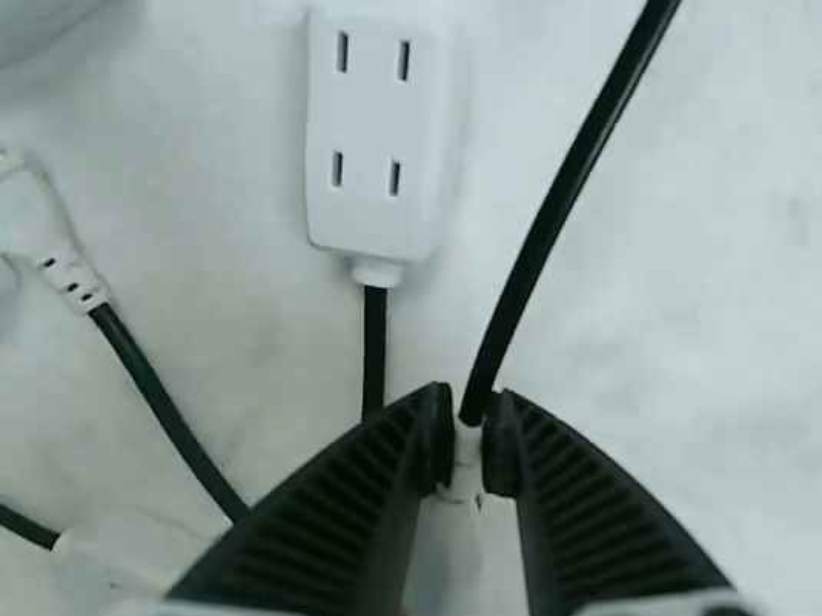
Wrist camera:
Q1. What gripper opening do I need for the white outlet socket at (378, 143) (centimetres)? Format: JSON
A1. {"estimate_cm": 3.4}

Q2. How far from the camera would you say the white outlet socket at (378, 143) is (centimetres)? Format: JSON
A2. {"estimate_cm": 15.0}

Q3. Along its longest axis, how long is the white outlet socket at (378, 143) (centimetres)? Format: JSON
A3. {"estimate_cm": 5.9}

